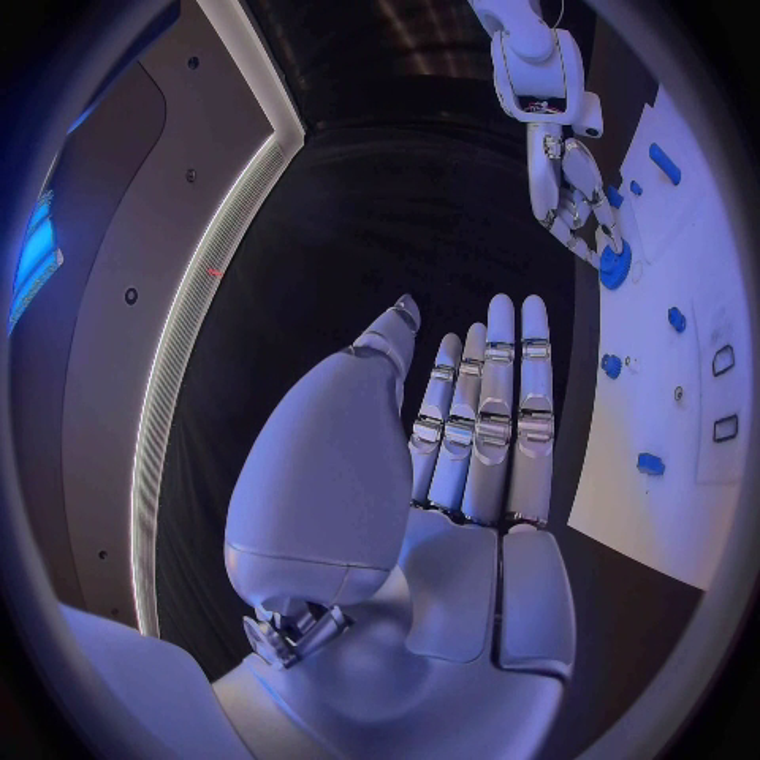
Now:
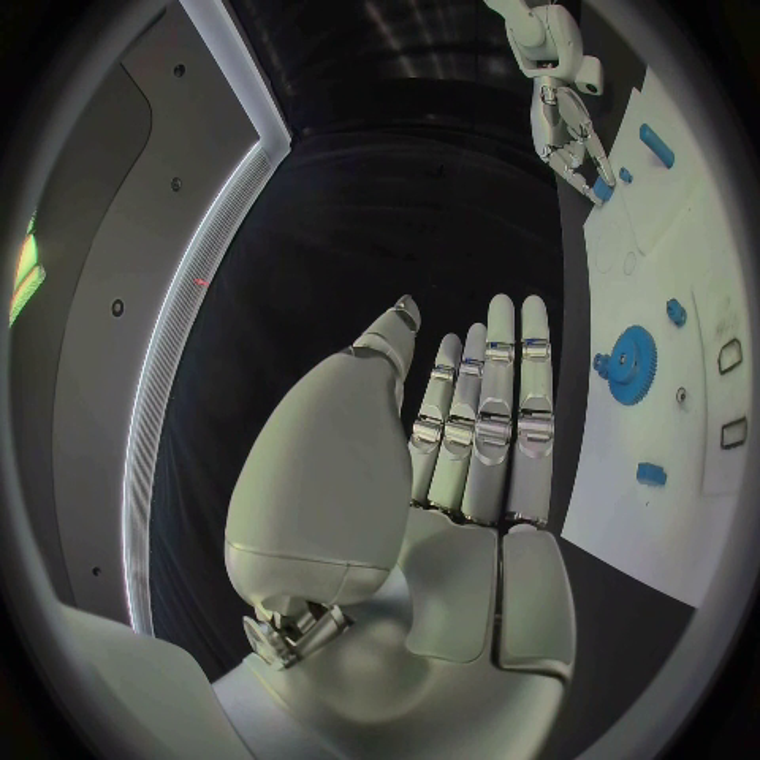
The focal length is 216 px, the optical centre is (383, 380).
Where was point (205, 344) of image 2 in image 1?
[217, 333]
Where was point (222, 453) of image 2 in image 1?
[233, 440]
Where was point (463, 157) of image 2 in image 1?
[475, 155]
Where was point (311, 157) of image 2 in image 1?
[324, 151]
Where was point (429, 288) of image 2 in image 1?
[441, 284]
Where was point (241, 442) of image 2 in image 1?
[252, 429]
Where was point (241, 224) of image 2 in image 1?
[254, 215]
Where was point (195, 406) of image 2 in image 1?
[207, 393]
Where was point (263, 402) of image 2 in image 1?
[275, 391]
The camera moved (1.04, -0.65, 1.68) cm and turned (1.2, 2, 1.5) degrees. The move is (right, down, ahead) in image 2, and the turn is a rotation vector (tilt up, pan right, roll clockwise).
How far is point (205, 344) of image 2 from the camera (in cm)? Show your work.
In image 1: (217, 333)
Lens distortion: too large to triangulate
Depth: about 85.9 cm
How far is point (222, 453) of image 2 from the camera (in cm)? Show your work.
In image 1: (233, 440)
Lens distortion: too large to triangulate
Depth: about 69.1 cm
